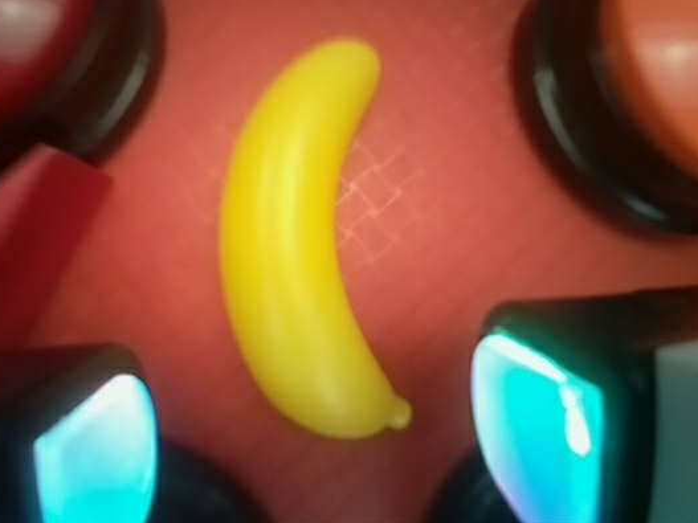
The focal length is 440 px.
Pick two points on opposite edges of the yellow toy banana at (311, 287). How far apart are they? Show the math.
Physical size ≈ 8.0 cm
Endpoints: (291, 65), (325, 435)
Size in the image = √((325 - 291)² + (435 - 65)²) = 372 px
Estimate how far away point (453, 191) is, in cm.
11.5
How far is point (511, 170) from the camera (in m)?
0.118
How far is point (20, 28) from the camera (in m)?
0.079
